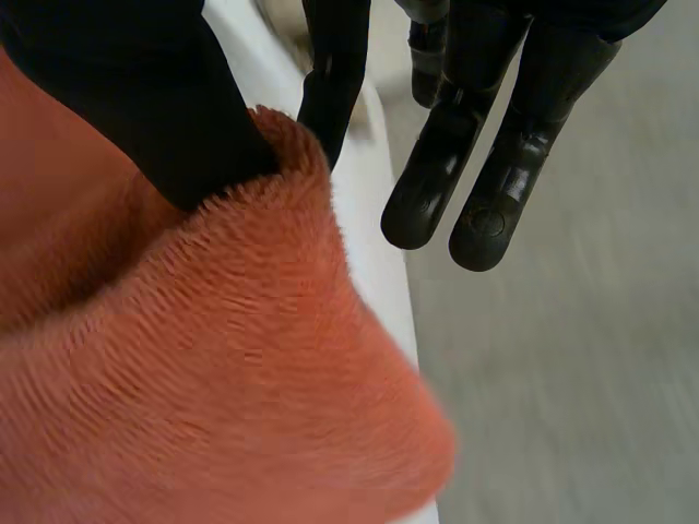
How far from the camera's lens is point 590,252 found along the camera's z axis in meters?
0.619

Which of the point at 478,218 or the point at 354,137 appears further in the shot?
the point at 354,137

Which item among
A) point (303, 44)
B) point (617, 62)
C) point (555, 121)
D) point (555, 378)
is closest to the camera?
point (555, 121)

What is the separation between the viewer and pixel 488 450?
58.7 cm

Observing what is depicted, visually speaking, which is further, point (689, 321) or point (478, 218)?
point (689, 321)

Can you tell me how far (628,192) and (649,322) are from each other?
193 millimetres

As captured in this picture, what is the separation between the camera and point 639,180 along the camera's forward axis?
0.623 m

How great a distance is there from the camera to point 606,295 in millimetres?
589

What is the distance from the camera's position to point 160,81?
62 mm

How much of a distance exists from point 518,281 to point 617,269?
132 mm

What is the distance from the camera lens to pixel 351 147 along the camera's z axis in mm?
618

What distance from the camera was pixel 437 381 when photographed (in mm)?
653

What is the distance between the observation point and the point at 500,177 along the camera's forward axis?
4.98 inches

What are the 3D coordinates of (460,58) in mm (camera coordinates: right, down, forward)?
(33, -57, 122)

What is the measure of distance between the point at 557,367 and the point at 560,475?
5.31 inches

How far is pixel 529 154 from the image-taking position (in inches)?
5.02

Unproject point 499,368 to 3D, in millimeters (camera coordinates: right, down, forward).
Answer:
(222, 159, 619)

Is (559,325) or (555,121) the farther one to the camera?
(559,325)

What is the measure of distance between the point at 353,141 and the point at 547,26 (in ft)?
1.794

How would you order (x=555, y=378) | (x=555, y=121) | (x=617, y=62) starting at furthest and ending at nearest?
1. (x=617, y=62)
2. (x=555, y=378)
3. (x=555, y=121)

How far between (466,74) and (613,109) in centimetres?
70.2

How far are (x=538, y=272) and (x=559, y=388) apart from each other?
0.550 ft

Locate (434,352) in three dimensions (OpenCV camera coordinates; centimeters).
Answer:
(13.8, 14.6, 67.2)
